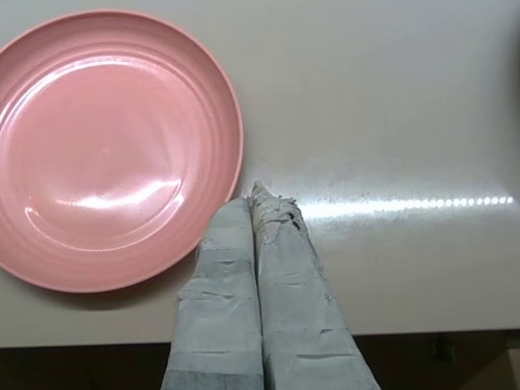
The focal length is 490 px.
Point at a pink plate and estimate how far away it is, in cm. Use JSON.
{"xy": [98, 130], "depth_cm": 34.6}
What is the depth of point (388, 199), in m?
0.33
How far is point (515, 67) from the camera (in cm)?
33.9
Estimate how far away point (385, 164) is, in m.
0.33
